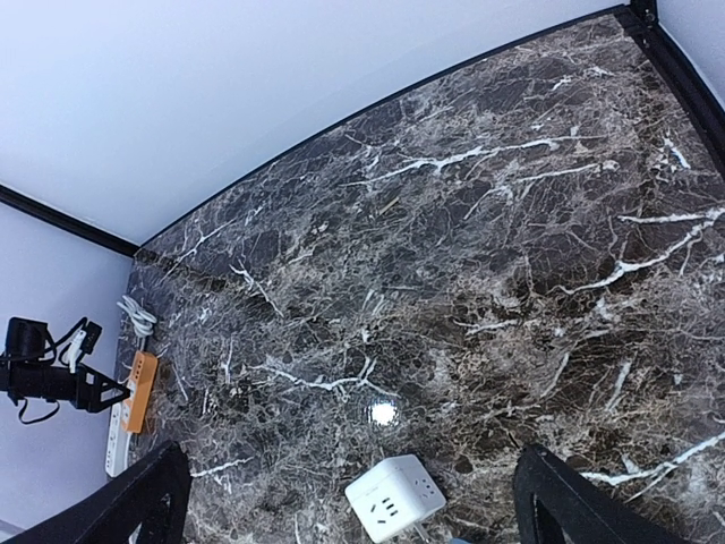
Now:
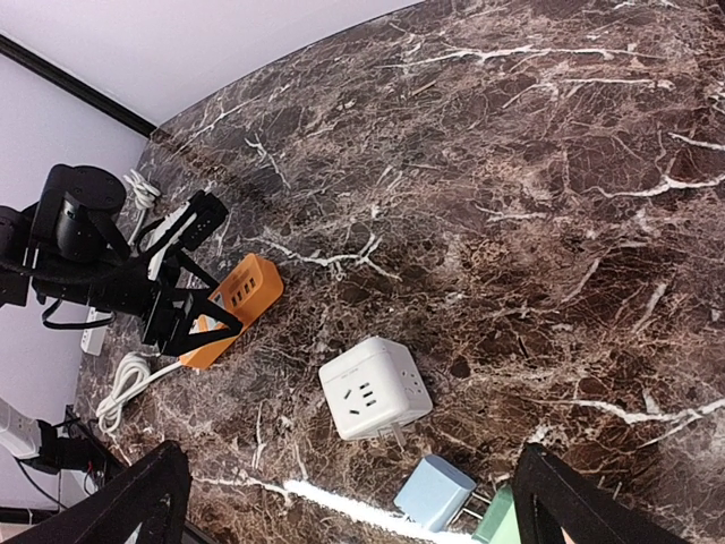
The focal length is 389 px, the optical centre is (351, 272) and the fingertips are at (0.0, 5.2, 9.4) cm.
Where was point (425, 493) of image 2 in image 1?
out of view
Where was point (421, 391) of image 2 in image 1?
[434, 492]
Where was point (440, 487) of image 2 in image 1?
out of view
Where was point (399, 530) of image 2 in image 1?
out of view
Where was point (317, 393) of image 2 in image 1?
[345, 501]
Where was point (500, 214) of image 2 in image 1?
[476, 327]
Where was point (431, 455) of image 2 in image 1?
[452, 539]
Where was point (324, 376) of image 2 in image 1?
[350, 494]
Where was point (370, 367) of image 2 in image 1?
[388, 485]
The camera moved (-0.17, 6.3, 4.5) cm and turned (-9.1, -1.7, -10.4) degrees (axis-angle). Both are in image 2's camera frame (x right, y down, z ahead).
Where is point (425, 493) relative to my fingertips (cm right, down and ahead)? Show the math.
In image 1: out of view, so can't triangulate
Estimated depth: about 23.3 cm
Right of the camera: about 5.0 cm
Down from the camera: about 15.0 cm
Offset = (right, down, depth) - fingertips = (5.0, 15.0, 23.3) - (0.0, 5.2, 9.4) = (5.0, 9.8, 13.9) cm
Between the fingers? no
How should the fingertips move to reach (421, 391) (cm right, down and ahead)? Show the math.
In image 1: (434, 492)
Lens distortion: too large to triangulate
Estimated depth: about 27.0 cm
Right of the camera: about 5.1 cm
Down from the camera: about 8.6 cm
Offset = (right, down, depth) - fingertips = (5.1, 8.6, 27.0) - (0.0, 5.2, 9.4) = (5.1, 3.4, 17.6) cm
Between the fingers? no
